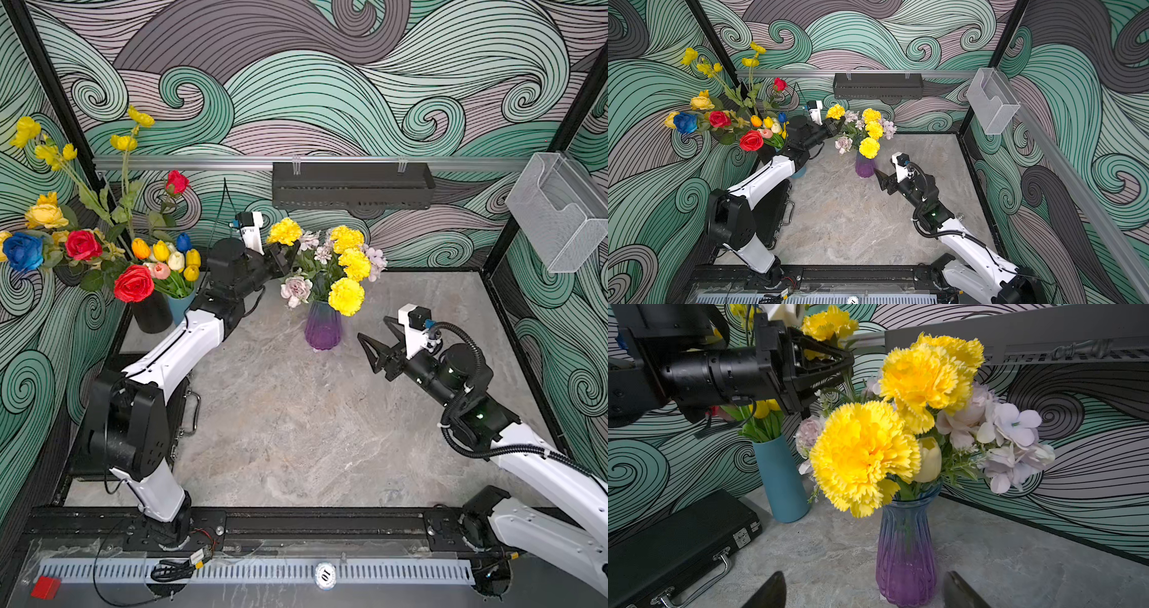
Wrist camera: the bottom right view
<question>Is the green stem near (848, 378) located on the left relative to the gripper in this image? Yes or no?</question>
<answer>yes</answer>
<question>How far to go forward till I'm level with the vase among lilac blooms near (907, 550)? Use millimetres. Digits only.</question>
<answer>158</answer>
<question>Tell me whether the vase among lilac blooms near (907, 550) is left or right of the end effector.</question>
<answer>right</answer>
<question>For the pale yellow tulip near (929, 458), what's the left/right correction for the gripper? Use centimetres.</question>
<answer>right: 6.2</answer>
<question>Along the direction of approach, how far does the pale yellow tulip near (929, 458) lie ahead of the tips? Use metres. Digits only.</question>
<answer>0.113</answer>
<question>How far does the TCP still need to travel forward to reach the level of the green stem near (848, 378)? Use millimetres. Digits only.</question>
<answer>222</answer>
